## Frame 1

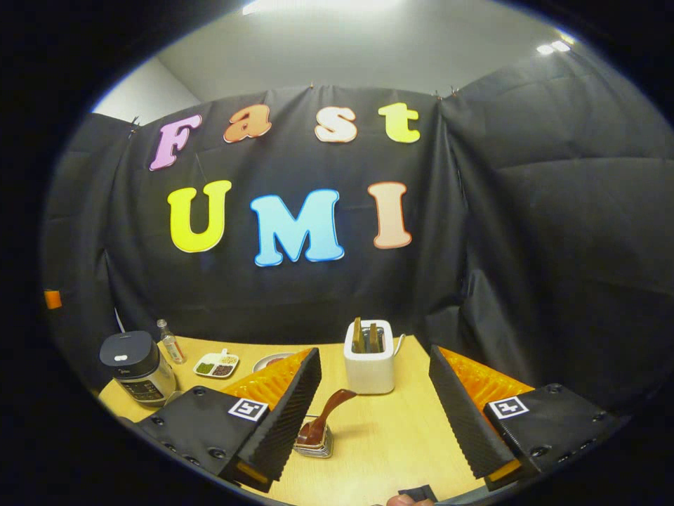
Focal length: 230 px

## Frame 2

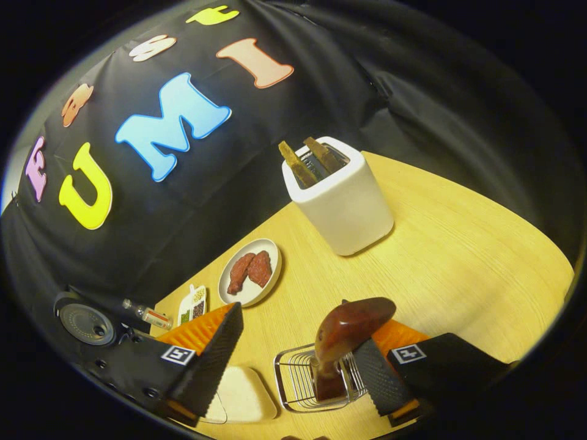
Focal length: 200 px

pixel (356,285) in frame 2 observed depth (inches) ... 10.8
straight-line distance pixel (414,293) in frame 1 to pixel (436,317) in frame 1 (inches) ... 6.9
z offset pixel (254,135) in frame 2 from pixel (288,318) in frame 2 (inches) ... 10.9
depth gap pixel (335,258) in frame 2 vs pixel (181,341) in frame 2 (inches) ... 10.5
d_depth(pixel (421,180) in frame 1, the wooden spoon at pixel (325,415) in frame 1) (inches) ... 25.1
